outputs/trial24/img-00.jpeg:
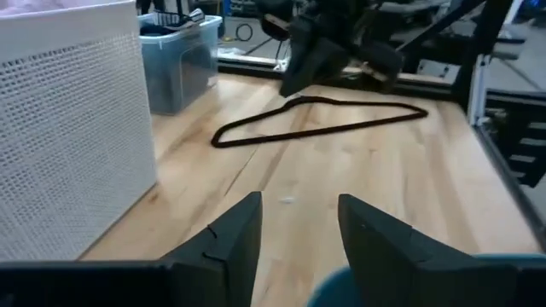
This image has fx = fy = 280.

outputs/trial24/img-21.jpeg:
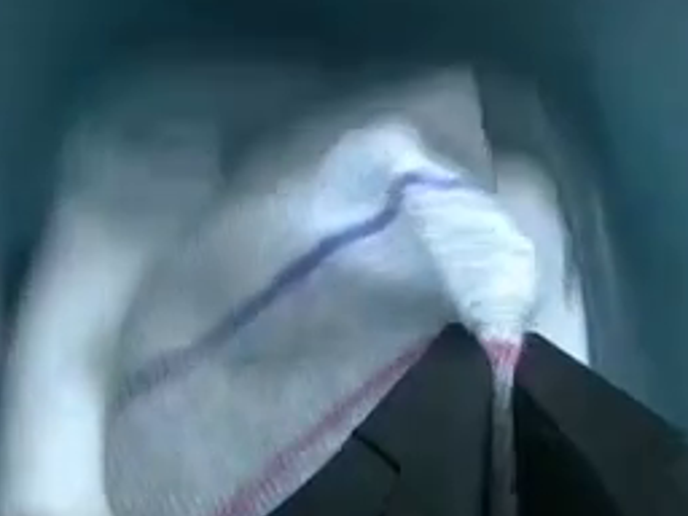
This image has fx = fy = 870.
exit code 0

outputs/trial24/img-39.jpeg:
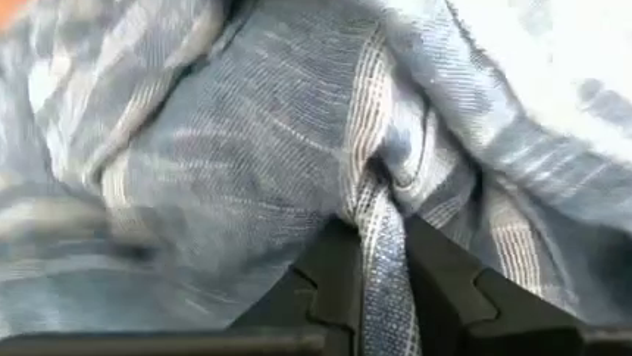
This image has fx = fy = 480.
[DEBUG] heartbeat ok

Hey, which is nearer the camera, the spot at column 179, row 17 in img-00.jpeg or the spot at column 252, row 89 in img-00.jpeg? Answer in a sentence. Between the spot at column 179, row 17 in img-00.jpeg and the spot at column 252, row 89 in img-00.jpeg, the one that comes first in depth is the spot at column 179, row 17 in img-00.jpeg.
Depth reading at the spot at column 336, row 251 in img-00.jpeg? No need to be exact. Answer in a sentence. The spot at column 336, row 251 in img-00.jpeg appears at a camera distance of 32 cm.
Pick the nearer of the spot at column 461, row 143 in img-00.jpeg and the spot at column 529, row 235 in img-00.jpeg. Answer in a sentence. Of the spot at column 461, row 143 in img-00.jpeg and the spot at column 529, row 235 in img-00.jpeg, the one in front from the camera's view is the spot at column 529, row 235 in img-00.jpeg.
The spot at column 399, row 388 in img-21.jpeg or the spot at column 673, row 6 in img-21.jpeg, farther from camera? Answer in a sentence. Of the spot at column 399, row 388 in img-21.jpeg and the spot at column 673, row 6 in img-21.jpeg, the one with the larger depth is the spot at column 673, row 6 in img-21.jpeg.
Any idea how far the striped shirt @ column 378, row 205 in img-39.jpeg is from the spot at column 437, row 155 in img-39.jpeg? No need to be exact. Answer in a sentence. The distance separating the striped shirt @ column 378, row 205 in img-39.jpeg and the spot at column 437, row 155 in img-39.jpeg is roughly 2 cm.
